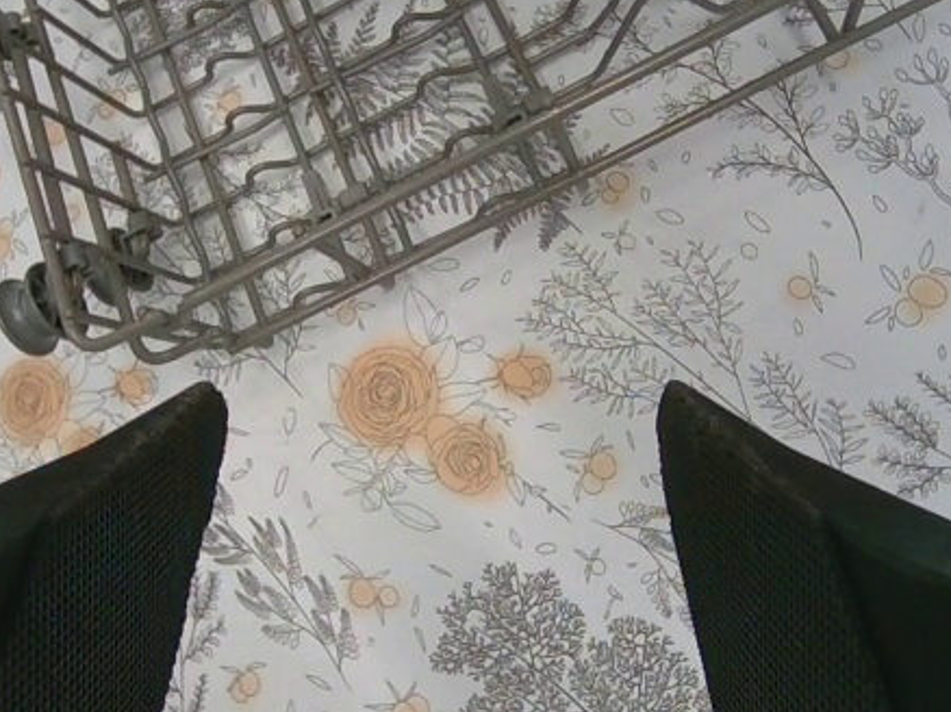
In order to align with the rack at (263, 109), should the arm translate left or right? -> Left.
How far forward of the tool tip is the rack, along the tool axis, in millimeters? -> 218 mm.
